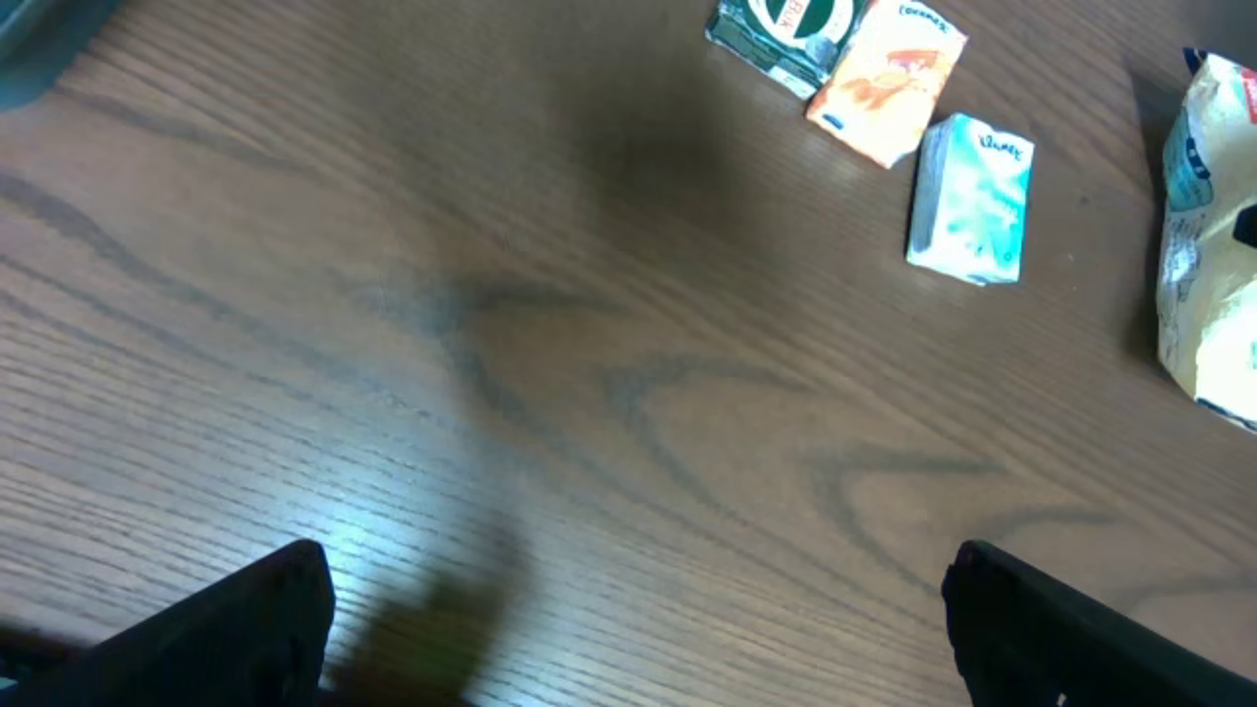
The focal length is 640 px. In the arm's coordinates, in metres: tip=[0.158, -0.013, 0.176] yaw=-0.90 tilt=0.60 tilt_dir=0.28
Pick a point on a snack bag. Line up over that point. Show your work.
Snack bag: at (874, 101)
Spot straight below the gripper: (522, 471)
Error right in the image ≈ 0.159 m
Error up in the image ≈ 0.173 m
Image right, in the arm's axes = (cos(yaw), sin(yaw)) = (cos(-0.90), sin(-0.90)) = (0.622, -0.783)
Image up, in the arm's axes = (-sin(yaw), cos(yaw)) = (0.783, 0.622)
Move = error right · image right + error up · image up = 0.159 · (0.622, -0.783) + 0.173 · (0.783, 0.622) = (0.234, -0.017) m
Target = tip + move = (0.158, -0.013) + (0.234, -0.017) = (0.392, -0.030) m
Length of the move = √(0.234² + (-0.017)²) = 0.235 m
Lined up before the move (within 0.02 m)? 0.235 ≥ 0.02, so no
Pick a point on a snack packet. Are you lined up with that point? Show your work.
Snack packet: at (967, 234)
Spot straight below the gripper: (522, 471)
Error right in the image ≈ 0.208 m
Error up in the image ≈ 0.112 m
Image right, in the arm's axes = (cos(yaw), sin(yaw)) = (cos(-0.90), sin(-0.90)) = (0.622, -0.783)
Image up, in the arm's axes = (-sin(yaw), cos(yaw)) = (0.783, 0.622)
Move = error right · image right + error up · image up = 0.208 · (0.622, -0.783) + 0.112 · (0.783, 0.622) = (0.217, -0.093) m
Target = tip + move = (0.158, -0.013) + (0.217, -0.093) = (0.375, -0.106) m
Length of the move = √(0.217² + (-0.093)²) = 0.236 m
Lined up (within 0.02 m)? 0.236 ≥ 0.02, so no
